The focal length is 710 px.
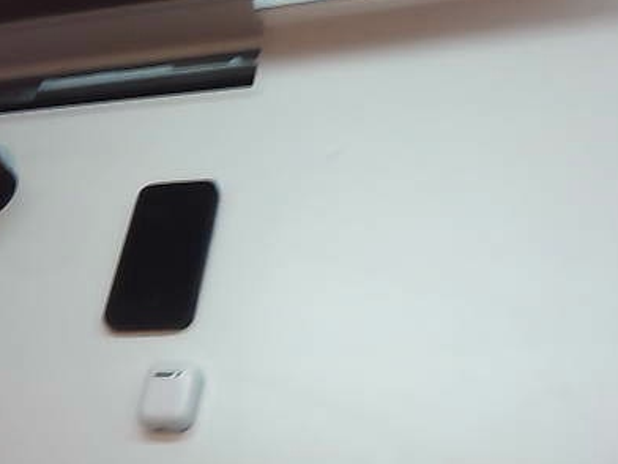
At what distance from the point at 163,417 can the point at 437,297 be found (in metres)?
0.230

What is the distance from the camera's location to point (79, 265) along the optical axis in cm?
67.9

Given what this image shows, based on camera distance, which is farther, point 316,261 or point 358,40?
point 358,40

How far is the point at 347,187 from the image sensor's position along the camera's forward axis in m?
0.664

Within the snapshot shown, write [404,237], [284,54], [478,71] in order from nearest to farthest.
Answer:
[404,237], [478,71], [284,54]

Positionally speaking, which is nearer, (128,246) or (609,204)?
(609,204)

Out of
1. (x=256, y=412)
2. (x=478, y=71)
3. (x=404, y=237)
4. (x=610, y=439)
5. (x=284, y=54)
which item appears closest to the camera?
(x=610, y=439)

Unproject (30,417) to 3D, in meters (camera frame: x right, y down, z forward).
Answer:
(-0.226, 0.151, 0.581)

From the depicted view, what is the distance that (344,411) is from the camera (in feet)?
1.697

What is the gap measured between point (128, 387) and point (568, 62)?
505 millimetres

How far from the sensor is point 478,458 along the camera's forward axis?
47.1 cm

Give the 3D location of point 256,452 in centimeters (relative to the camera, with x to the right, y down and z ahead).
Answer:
(-3.8, 16.0, 51.3)

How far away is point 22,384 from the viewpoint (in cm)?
60.5

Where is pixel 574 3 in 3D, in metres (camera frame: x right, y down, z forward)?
(0.274, -0.234, 0.756)

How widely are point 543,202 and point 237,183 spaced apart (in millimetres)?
285

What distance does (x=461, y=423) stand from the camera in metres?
0.490

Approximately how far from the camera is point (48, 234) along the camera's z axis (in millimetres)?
719

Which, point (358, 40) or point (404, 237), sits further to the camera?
point (358, 40)

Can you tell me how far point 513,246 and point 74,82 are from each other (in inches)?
22.27

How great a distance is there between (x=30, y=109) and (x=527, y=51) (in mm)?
563

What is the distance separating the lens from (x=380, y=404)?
513mm

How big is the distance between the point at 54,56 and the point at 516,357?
675 mm

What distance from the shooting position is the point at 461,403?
500 mm
